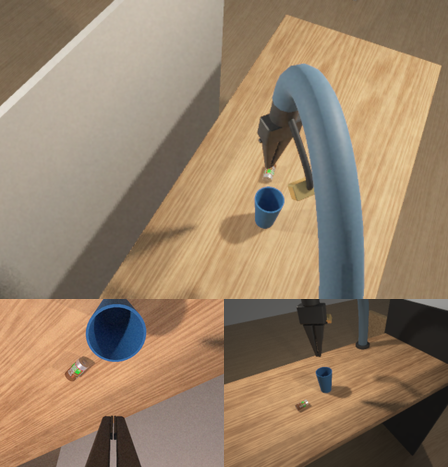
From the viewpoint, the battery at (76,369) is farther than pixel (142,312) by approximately 4.5 cm.
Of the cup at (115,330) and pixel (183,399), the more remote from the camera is pixel (183,399).
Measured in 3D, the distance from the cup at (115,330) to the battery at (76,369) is 11.0 cm.
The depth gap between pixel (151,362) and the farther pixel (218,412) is 22.7 cm.
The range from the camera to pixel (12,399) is 40.5 cm.
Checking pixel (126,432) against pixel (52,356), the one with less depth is pixel (126,432).
